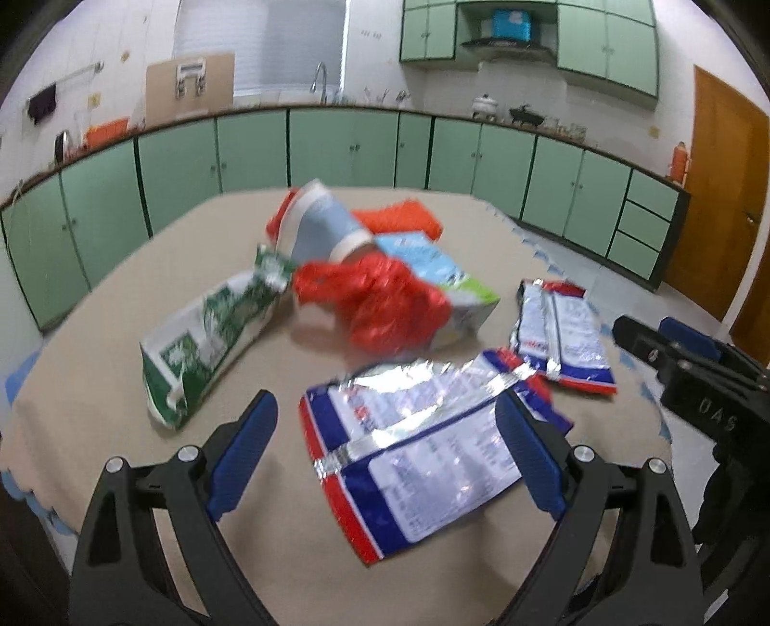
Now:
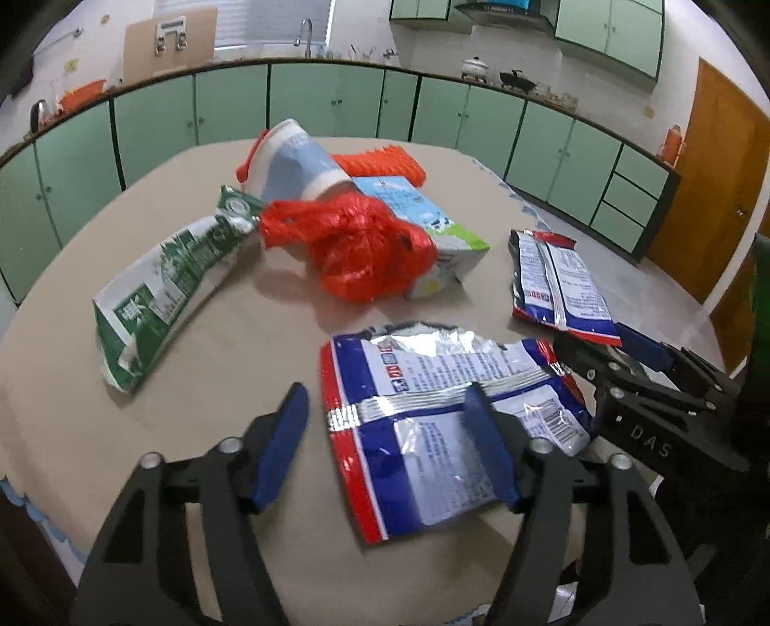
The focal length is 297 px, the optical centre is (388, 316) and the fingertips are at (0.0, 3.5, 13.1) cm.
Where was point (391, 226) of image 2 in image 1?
[411, 286]
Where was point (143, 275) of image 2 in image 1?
[186, 324]
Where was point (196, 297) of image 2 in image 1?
[236, 346]
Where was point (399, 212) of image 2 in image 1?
[418, 269]
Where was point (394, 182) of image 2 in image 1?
[414, 238]
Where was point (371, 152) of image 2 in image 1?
[391, 209]
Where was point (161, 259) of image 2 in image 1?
[203, 311]
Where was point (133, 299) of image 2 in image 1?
[178, 345]
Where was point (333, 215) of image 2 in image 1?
[360, 277]
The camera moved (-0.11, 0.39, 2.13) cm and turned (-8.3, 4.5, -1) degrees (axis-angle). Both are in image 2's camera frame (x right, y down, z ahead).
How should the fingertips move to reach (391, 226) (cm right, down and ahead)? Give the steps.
Same point in image 1: (411, 286)
Lens distortion: too large to triangulate
Estimated depth ≈ 15.0 cm
Right of the camera ≈ 0.2 cm
Down from the camera ≈ -4.7 cm
Offset = (right, down, depth) - fingertips = (0.2, -4.7, 15.0) - (0.0, 3.5, 13.1) = (0.2, -8.2, 1.9) cm
Between the fingers? no
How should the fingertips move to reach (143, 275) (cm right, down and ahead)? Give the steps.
Same point in image 1: (186, 324)
Lens distortion: too large to triangulate
Estimated depth ≈ 12.1 cm
Right of the camera ≈ -13.5 cm
Down from the camera ≈ -2.3 cm
Offset = (right, down, depth) - fingertips = (-13.5, -2.3, 12.1) - (0.0, 3.5, 13.1) = (-13.5, -5.8, -1.0) cm
Between the fingers? no
